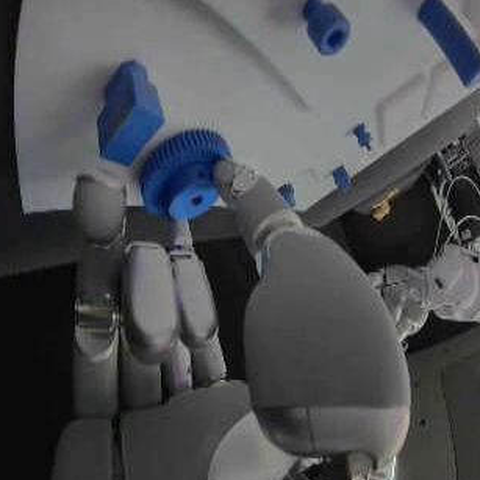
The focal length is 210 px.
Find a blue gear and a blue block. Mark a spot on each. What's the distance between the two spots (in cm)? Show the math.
Blue gear: pixel (182, 175), depth ≈ 11.0 cm
Blue block: pixel (132, 111), depth ≈ 5.1 cm
Difference across the image ≈ 0.4 cm
Depth difference = 11.0 − 5.1 = 5.9 cm
Total distance = √(difference across the image² + depth difference²) = √(0.4² + 5.9²) = 5.9 cm
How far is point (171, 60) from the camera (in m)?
0.064
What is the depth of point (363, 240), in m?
2.298
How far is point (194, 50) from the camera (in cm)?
6.5
